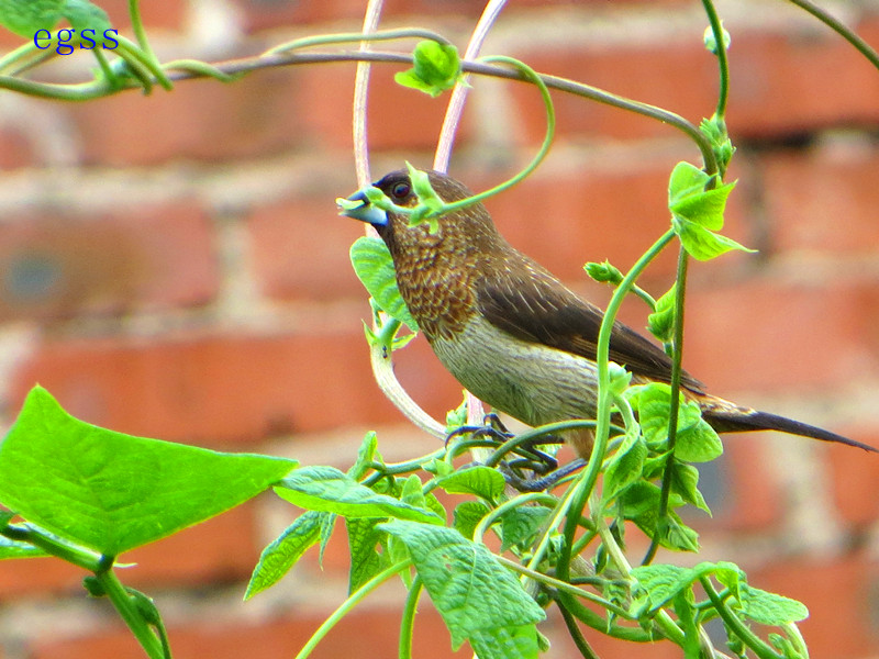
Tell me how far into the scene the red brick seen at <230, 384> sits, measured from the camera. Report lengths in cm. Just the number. 90.2
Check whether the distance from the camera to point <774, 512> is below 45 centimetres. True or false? False.
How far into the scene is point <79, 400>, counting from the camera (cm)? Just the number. 89.8
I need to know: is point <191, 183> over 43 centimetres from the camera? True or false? True.
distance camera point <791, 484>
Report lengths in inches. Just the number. 35.9
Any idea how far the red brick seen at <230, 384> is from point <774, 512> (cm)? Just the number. 26.5
